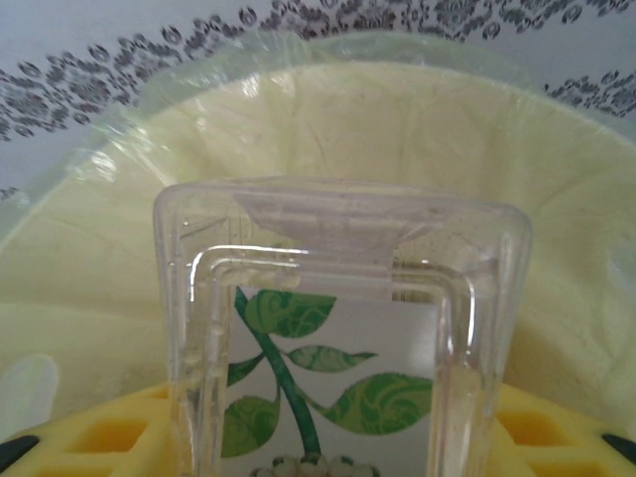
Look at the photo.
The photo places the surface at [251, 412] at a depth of 0.065 m.
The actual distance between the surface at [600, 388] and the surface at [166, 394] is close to 0.184 m.
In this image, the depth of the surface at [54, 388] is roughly 0.172 m.
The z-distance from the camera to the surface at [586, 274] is 0.161 m.
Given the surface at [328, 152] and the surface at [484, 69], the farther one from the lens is the surface at [328, 152].
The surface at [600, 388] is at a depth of 0.172 m.
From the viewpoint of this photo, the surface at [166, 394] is 0.078 m away.
